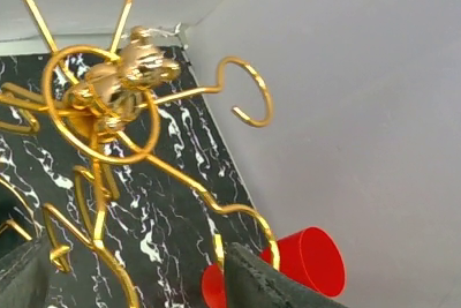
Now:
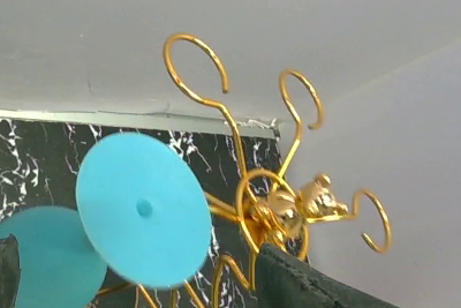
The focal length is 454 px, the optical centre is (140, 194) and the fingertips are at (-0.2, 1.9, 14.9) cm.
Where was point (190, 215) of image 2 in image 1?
out of view
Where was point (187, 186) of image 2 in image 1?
out of view
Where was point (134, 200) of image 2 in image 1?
out of view
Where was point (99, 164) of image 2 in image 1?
out of view
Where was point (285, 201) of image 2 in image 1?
[107, 76]
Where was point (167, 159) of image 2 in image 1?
out of view
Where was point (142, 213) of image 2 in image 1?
out of view
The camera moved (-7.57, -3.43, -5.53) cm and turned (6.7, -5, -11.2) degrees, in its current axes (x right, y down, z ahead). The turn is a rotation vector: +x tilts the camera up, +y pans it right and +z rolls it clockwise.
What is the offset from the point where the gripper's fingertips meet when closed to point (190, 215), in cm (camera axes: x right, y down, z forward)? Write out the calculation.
Match in image 1: out of view, so can't triangulate
Estimated depth: about 21.8 cm
Right of the camera = (x - centre x) * depth / focal length = (190 - 140) * 21.8 / 454 = 2.4 cm
Down from the camera = (y - centre y) * depth / focal length = (215 - 194) * 21.8 / 454 = 1.0 cm
Offset = (right, down, depth) - fingertips = (2.4, 1.0, 21.8) - (-0.2, 1.9, 14.9) = (2.6, -0.9, 6.9) cm
Between the fingers? no
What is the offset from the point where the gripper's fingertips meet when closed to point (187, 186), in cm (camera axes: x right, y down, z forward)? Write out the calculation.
Match in image 1: out of view, so can't triangulate
Estimated depth: about 22.3 cm
Right of the camera = (x - centre x) * depth / focal length = (187 - 140) * 22.3 / 454 = 2.3 cm
Down from the camera = (y - centre y) * depth / focal length = (186 - 194) * 22.3 / 454 = -0.4 cm
Offset = (right, down, depth) - fingertips = (2.3, -0.4, 22.3) - (-0.2, 1.9, 14.9) = (2.5, -2.3, 7.4) cm
Between the fingers? no
